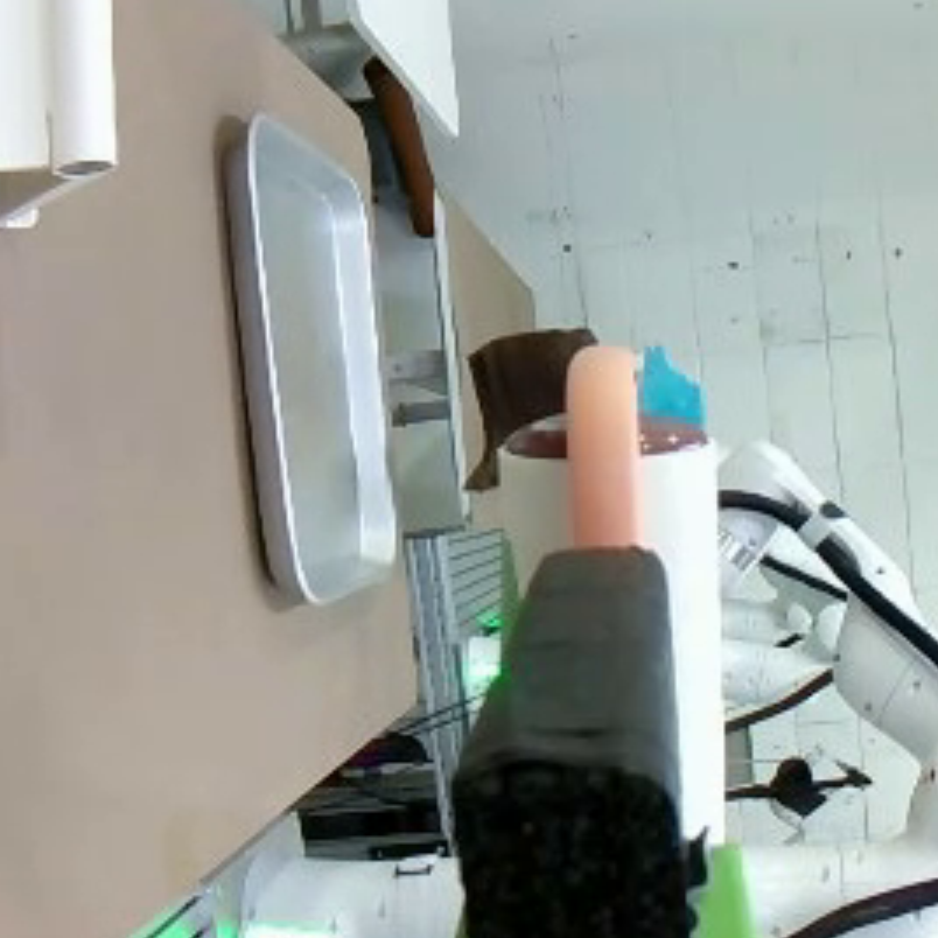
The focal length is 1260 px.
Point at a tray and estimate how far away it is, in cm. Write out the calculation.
Position in the image: (302, 246)
Edge pixels: (290, 135), (333, 599)
Size in the image = sqrt((333 - 290)^2 + (599 - 135)^2) = 466 px
Real size: about 36.9 cm
Depth = focal length * real size / size in the image = 1260 * 36.9 / 466 = 99.8 cm
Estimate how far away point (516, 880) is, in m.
0.102
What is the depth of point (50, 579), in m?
0.566
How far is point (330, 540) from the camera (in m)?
1.027
